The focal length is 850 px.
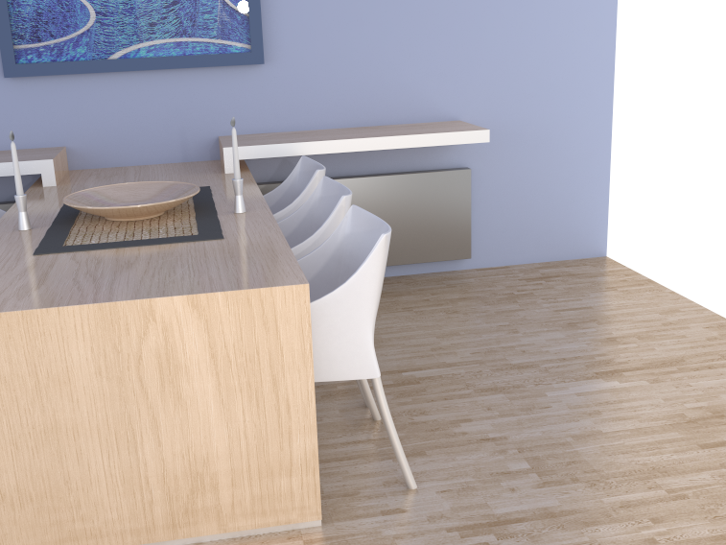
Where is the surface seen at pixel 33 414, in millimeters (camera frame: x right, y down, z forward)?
(-846, 365, 2153)

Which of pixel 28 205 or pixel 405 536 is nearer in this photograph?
pixel 405 536

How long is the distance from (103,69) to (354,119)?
1.29 m

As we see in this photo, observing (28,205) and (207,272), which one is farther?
(28,205)

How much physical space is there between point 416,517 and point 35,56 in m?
2.91

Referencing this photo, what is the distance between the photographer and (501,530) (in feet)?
7.79

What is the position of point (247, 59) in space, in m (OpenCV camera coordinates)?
(-0.57, -1.06, 4.22)

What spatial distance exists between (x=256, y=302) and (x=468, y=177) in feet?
8.63

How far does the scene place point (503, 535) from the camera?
235 cm

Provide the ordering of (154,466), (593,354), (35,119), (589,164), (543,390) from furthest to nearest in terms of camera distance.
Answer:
1. (589,164)
2. (35,119)
3. (593,354)
4. (543,390)
5. (154,466)

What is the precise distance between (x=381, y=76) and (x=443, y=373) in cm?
177

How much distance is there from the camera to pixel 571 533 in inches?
92.7

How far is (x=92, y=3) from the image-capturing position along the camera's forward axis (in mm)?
4000

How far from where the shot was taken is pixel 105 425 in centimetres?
220

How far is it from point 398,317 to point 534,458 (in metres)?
1.45

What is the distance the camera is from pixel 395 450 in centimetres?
256

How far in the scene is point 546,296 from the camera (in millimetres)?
4339

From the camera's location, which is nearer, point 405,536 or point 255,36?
point 405,536

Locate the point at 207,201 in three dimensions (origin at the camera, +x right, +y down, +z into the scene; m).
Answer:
(-0.61, -0.28, 3.32)

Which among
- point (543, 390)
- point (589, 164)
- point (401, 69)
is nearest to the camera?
point (543, 390)

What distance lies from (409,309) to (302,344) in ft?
6.53

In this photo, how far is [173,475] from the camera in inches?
89.7

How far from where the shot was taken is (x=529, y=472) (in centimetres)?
267
